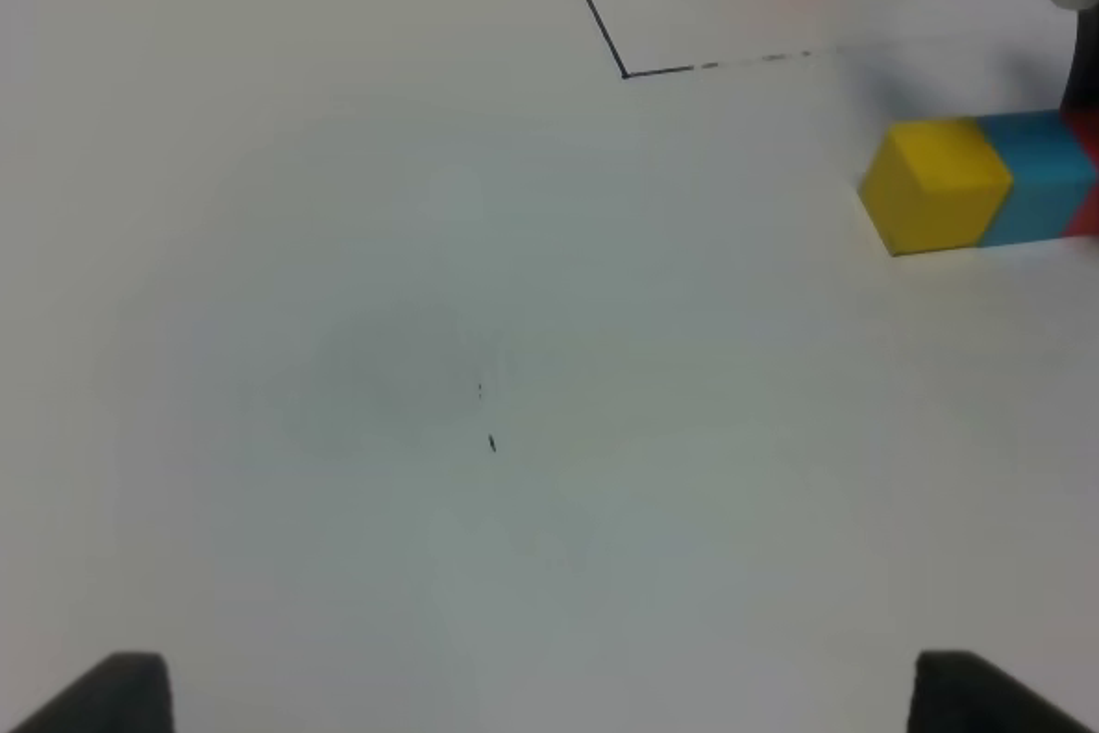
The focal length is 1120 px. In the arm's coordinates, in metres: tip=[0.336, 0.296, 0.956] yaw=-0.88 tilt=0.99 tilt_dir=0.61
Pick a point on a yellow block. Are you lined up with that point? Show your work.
Yellow block: pixel (937, 186)
Where the gripper would land if it went straight down: below the image
Offset right in the image ≈ 0.184 m
Offset up in the image ≈ 0.276 m
Image right, in the arm's axes = (cos(yaw), sin(yaw)) = (cos(-0.88), sin(-0.88)) = (0.637, -0.771)
Image up, in the arm's axes = (-sin(yaw), cos(yaw)) = (0.771, 0.637)
Move = offset right × image right + offset up × image up = 0.184 × (0.637, -0.771) + 0.276 × (0.771, 0.637) = (0.330, 0.034) m
Target = tip + move = (0.336, 0.296) + (0.330, 0.034) = (0.666, 0.330) m
Length of the move = √(0.330² + 0.034²) = 0.332 m
Lined up (within 0.02 m)? 0.332 ≥ 0.02, so no
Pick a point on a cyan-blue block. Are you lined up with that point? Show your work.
Cyan-blue block: pixel (1042, 154)
Where the gripper would land if it went straight down: below the image
Offset right in the image ≈ 0.231 m
Offset up in the image ≈ 0.294 m
Image right, in the arm's axes = (cos(yaw), sin(yaw)) = (cos(-0.88), sin(-0.88)) = (0.637, -0.771)
Image up, in the arm's axes = (-sin(yaw), cos(yaw)) = (0.771, 0.637)
Move = offset right × image right + offset up × image up = 0.231 × (0.637, -0.771) + 0.294 × (0.771, 0.637) = (0.374, 0.009) m
Target = tip + move = (0.336, 0.296) + (0.374, 0.009) = (0.710, 0.305) m
Length of the move = √(0.374² + 0.009²) = 0.374 m
Lined up (within 0.02 m)? 0.374 ≥ 0.02, so no
